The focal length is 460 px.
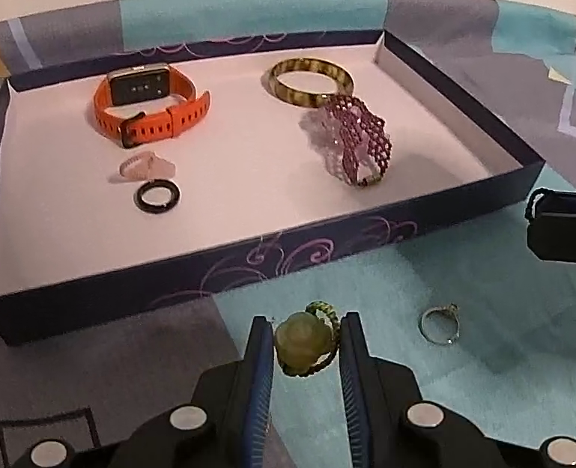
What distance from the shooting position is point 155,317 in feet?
0.605

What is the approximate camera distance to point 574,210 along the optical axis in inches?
6.18

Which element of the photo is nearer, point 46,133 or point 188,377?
point 188,377

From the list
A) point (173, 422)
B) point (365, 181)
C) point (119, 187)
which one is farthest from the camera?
point (365, 181)

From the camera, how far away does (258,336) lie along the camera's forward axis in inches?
4.44

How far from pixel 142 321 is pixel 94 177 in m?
0.096

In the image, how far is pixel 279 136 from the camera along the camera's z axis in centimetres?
27.6

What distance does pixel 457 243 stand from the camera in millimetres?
231

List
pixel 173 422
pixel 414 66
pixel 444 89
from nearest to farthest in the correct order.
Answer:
pixel 173 422, pixel 444 89, pixel 414 66

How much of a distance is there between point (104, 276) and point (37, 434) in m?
0.067

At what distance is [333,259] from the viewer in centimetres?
21.4

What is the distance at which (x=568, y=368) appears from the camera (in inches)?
7.09

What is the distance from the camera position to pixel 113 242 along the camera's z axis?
8.11 inches

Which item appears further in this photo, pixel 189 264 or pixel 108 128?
pixel 108 128

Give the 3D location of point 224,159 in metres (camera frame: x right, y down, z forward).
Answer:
(-0.036, -0.042, 0.257)

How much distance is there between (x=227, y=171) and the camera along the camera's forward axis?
249 millimetres

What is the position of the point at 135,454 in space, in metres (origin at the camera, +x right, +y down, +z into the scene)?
(-0.027, 0.039, 0.072)

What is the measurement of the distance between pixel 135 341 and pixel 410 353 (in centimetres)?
11.3

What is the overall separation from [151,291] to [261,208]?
0.079 metres

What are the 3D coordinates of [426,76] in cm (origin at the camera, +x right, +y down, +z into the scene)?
(10.4, -11.8, 32.1)

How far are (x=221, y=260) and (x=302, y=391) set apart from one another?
59 millimetres

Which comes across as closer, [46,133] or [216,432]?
[216,432]

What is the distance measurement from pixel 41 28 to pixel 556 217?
36.4cm
